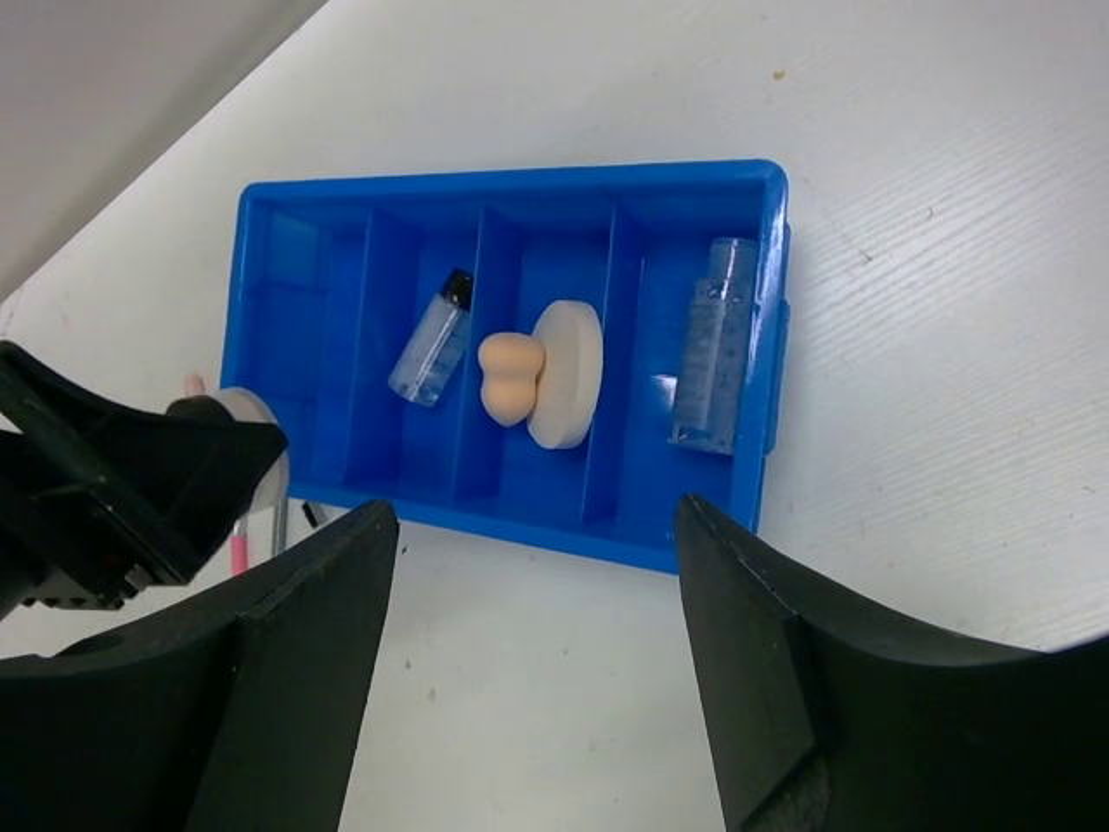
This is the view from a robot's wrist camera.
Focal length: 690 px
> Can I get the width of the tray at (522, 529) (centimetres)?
19.9 centimetres
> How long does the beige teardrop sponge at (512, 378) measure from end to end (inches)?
2.2 inches
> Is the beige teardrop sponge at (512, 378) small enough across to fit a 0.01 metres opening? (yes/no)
No
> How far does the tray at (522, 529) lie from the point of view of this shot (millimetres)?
361 millimetres
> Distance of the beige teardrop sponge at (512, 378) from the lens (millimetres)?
404 millimetres
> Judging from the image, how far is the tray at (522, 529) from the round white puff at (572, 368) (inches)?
3.5 inches
